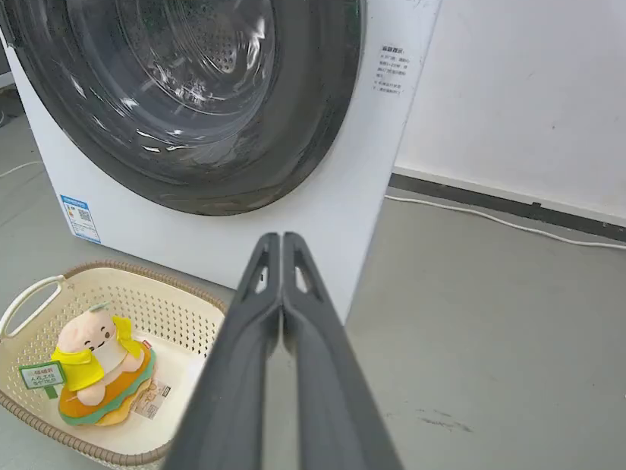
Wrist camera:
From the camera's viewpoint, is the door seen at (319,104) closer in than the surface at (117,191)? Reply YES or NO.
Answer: YES
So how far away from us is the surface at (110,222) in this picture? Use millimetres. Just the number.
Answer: 681
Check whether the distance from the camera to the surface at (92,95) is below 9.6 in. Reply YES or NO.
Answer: NO
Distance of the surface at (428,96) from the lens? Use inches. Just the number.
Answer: 36.0
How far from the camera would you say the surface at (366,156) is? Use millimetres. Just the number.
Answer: 457
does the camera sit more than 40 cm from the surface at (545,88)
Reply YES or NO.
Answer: YES
